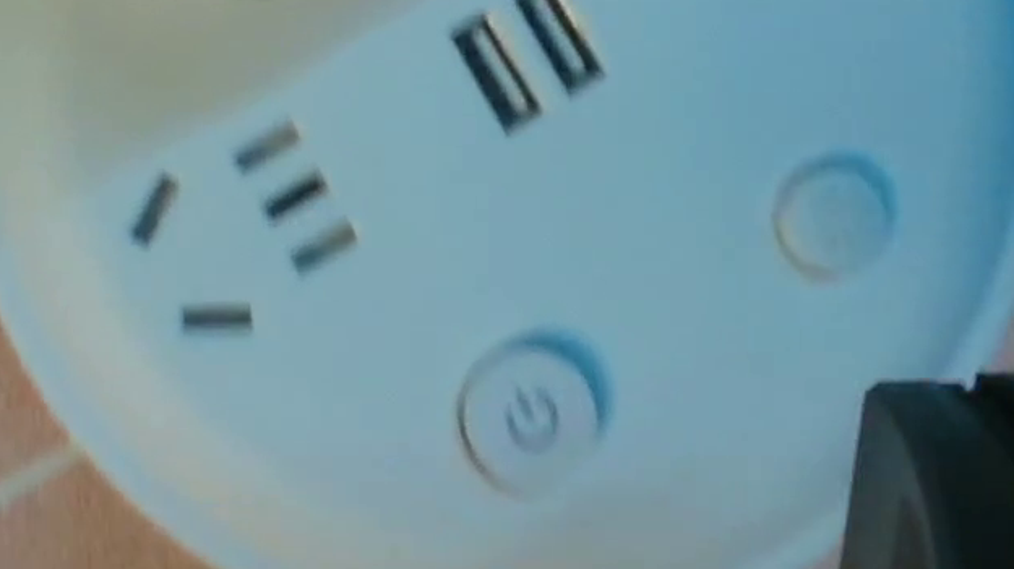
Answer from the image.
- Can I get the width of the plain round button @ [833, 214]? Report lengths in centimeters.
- 1.4 centimeters
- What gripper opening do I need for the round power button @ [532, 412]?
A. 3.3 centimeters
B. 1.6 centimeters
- B. 1.6 centimeters
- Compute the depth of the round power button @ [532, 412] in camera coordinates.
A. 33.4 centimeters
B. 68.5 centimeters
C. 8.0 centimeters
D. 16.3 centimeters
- D. 16.3 centimeters
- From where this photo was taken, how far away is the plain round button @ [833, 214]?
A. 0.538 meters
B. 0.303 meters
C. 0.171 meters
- C. 0.171 meters
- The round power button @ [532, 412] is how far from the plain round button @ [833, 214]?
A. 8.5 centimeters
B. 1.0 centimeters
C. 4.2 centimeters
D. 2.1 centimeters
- C. 4.2 centimeters
